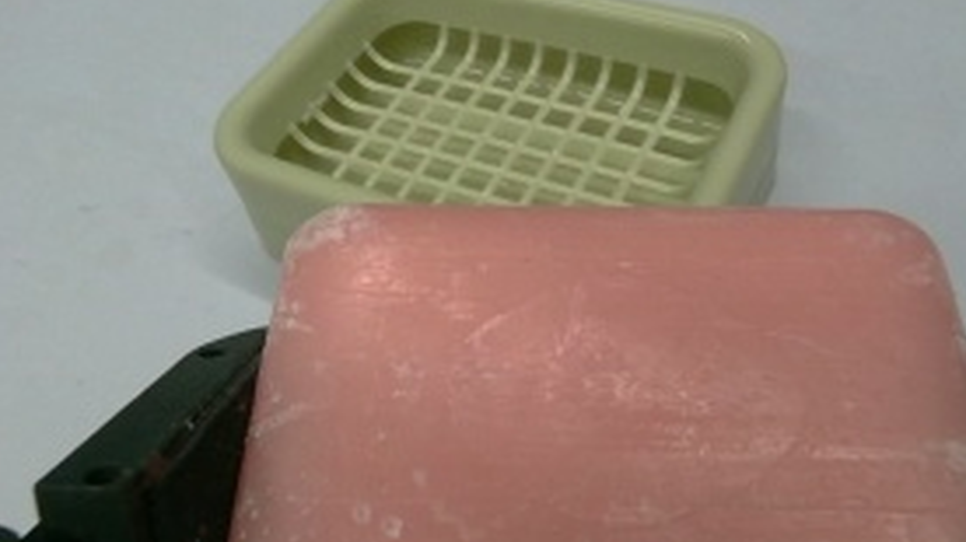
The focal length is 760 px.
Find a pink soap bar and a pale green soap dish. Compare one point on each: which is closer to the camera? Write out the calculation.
Pink soap bar: at (624, 477), depth ≈ 6.8 cm
Pale green soap dish: at (470, 89), depth ≈ 20.0 cm
Compare the depths: 6.8 < 20.0
Closer to the camera: pink soap bar
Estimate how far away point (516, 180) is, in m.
0.179
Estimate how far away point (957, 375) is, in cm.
7.3
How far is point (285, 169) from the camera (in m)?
0.167
